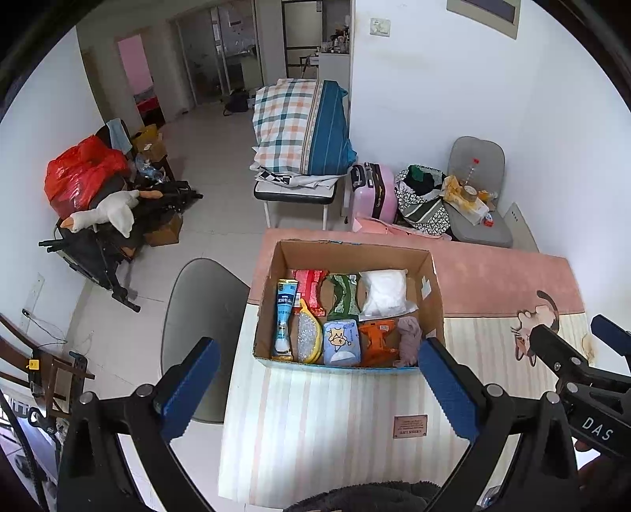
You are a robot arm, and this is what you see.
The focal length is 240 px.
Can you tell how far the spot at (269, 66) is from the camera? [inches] Depth: 106.0 in.
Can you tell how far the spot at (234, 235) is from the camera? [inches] Depth: 63.8 in.
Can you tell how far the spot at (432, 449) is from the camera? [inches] Depth: 14.0 in.
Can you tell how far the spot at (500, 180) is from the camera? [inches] Depth: 41.8 in.
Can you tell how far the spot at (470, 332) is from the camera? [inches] Depth: 19.4 in.
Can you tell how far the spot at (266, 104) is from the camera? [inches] Depth: 42.2 in.
